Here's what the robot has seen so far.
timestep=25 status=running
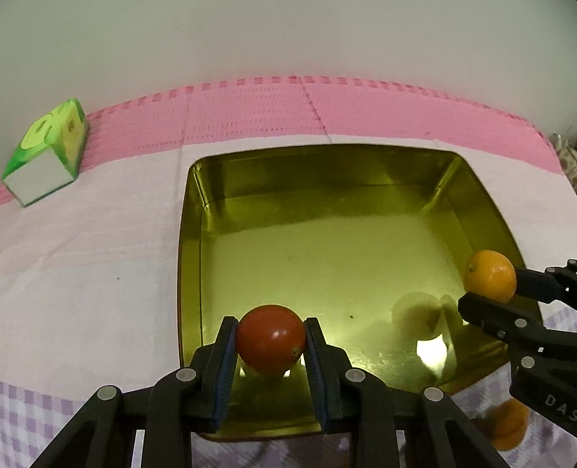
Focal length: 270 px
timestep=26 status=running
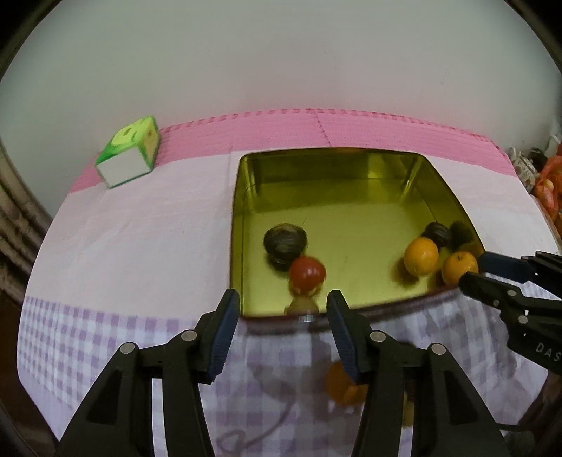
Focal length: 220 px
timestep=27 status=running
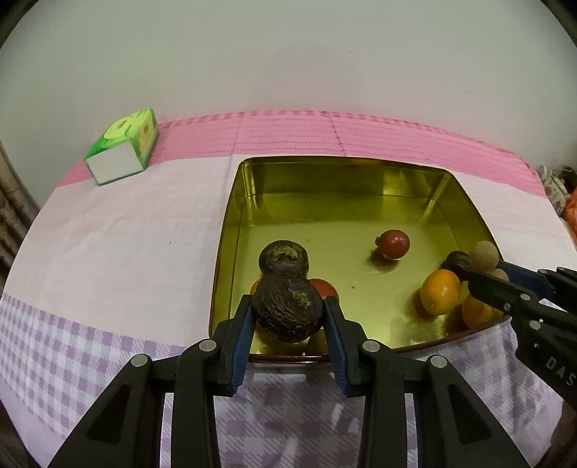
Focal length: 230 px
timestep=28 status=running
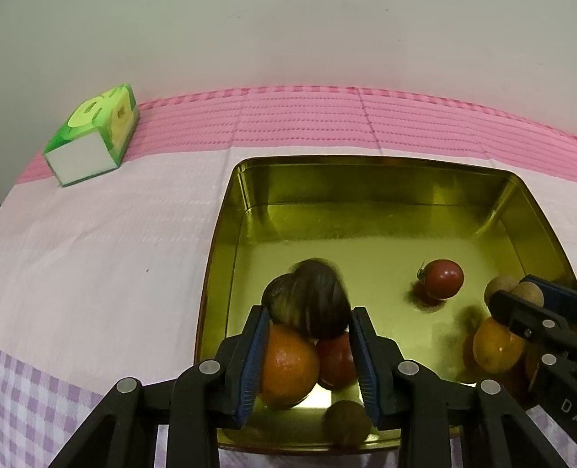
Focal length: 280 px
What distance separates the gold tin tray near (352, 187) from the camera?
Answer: 8.4 inches.
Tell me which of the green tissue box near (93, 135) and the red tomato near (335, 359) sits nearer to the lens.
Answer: The red tomato.
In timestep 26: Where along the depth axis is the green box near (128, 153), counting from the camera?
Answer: 10.2 inches.
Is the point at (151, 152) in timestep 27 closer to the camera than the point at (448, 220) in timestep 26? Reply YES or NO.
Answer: NO.
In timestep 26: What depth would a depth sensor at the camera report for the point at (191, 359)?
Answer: 2.6 inches.
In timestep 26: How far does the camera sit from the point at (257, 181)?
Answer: 10.0 inches.
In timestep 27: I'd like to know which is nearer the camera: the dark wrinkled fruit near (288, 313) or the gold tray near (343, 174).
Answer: The dark wrinkled fruit.
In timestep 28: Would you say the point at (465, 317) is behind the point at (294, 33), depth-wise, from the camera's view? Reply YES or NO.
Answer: NO.
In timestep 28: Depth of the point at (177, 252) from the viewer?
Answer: 8.1 inches.
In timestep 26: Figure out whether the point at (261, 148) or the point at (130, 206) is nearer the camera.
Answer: The point at (130, 206).
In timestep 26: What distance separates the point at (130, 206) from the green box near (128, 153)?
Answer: 3.5 inches.
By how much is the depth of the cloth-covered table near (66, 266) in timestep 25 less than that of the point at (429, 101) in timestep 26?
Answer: 7.3 inches.
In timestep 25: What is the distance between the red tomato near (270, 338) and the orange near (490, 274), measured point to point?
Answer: 5.0 inches.
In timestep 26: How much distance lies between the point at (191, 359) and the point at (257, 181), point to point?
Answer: 8.6 inches.
